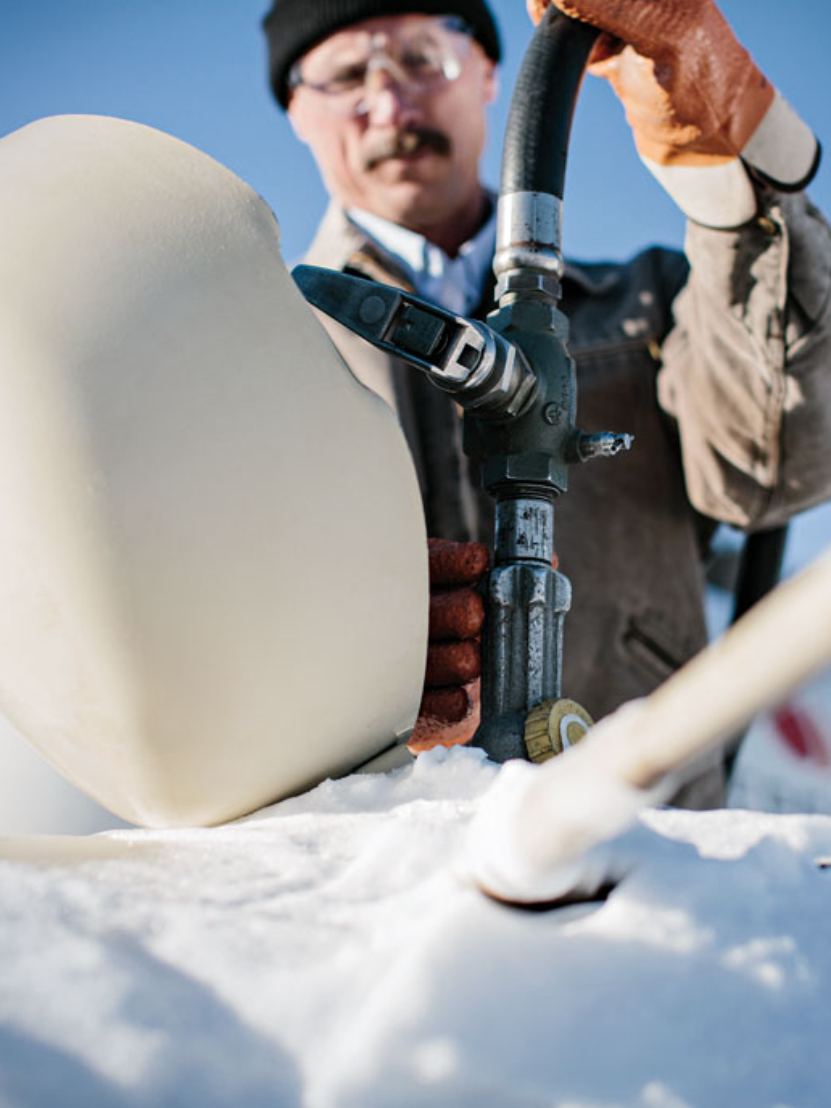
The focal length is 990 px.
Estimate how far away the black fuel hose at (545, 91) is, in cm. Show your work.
Opposite edges: (556, 8), (514, 193)
Real size ≈ 13.6 cm
Apparent size = sqrt((556 - 514)^2 + (193 - 8)^2) = 190 px
Distance = focal length * real size / apparent size = 990 * 13.6 / 190 = 70.9 cm
